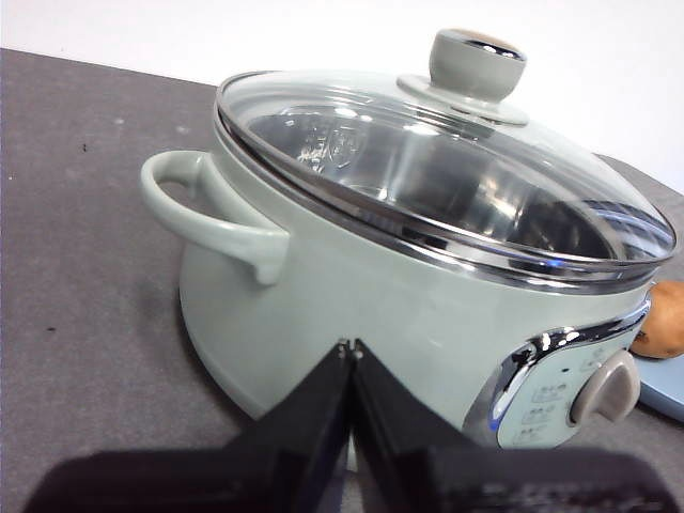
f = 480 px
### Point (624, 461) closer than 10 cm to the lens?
yes

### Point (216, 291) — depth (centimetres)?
22.6 cm, roughly.

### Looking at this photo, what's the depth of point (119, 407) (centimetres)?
24.0 cm or so.

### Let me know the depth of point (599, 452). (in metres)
I'd estimate 0.057 m.

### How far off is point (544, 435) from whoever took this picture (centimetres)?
Close to 22.0 cm.

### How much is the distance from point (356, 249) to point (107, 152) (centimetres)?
~37.1 cm

